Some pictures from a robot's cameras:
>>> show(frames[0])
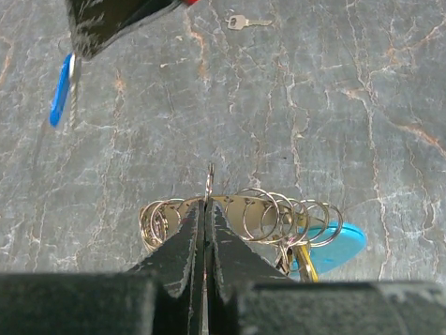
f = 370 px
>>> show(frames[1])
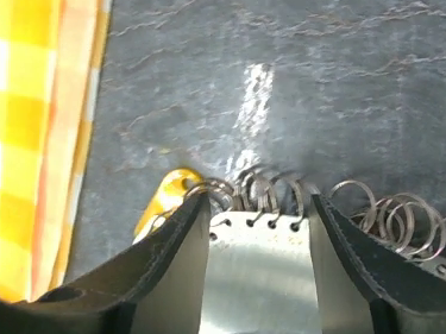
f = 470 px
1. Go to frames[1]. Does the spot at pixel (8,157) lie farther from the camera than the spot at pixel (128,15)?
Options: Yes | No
Yes
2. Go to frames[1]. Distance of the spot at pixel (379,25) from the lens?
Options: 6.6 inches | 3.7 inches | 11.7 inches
6.6 inches
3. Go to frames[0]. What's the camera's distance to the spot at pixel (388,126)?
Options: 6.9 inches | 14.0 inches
14.0 inches
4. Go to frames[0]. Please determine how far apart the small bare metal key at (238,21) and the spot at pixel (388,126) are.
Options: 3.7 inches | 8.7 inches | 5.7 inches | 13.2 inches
8.7 inches
